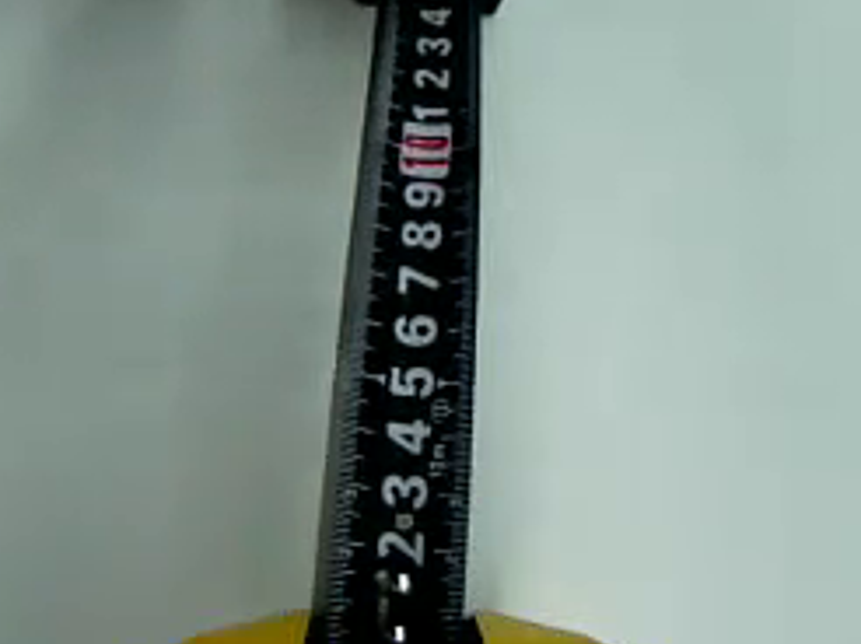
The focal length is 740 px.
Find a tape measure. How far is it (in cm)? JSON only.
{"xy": [397, 509], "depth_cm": 11.6}
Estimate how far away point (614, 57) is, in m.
0.178
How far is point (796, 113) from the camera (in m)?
0.174
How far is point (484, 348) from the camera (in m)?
0.147
